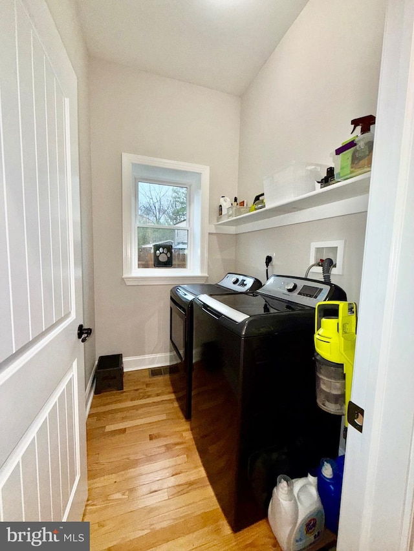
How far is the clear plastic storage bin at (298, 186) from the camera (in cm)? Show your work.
Opposite edges: (263, 193), (326, 168)
Real size ≈ 40.3 cm
Size in pixels = √((326 − 263)² + (193 − 168)²) = 68 px
Focal length ≈ 210 px
Depth = focal length × real size / size in pixels = 210 × 40.3 / 68 = 124.5 cm
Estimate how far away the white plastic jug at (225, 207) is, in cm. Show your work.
Opposite edges: (225, 196), (222, 216)
Real size ≈ 21.1 cm
Size in pixels = √((225 − 222)² + (216 − 196)²) = 20 px
Depth = focal length × real size / size in pixels = 210 × 21.1 / 20 = 221.6 cm
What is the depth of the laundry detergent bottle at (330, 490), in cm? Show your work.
Opposite edges: (340, 455), (334, 534)
Real size ≈ 34.1 cm
Size in pixels = √((340 − 334)² + (534 − 455)²) = 79 px
Depth = focal length × real size / size in pixels = 210 × 34.1 / 79 = 90.6 cm
